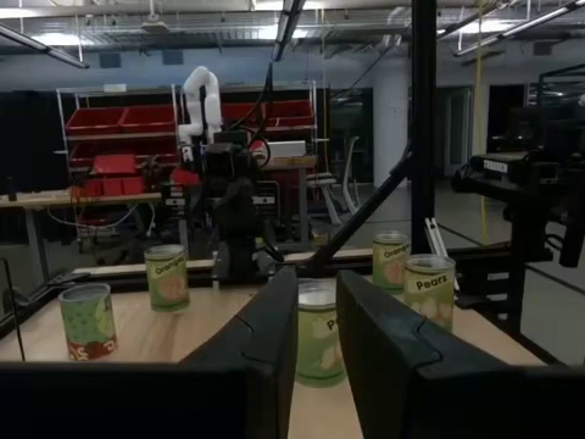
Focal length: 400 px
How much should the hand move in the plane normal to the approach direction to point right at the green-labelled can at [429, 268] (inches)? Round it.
Move the gripper 7in right and 7in down.
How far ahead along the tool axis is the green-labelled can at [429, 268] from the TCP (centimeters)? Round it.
Looks like 37cm.
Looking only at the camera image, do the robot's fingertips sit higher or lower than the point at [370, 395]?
The robot's fingertips are higher in the camera image.
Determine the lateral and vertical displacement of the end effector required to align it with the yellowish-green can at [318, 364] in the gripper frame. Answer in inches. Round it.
Move 1in right and 9in down.
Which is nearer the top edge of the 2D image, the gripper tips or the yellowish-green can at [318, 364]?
The gripper tips are nearer the top of the 2D image than the yellowish-green can at [318, 364].
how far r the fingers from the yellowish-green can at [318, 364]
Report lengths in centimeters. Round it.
Estimated at 36cm.
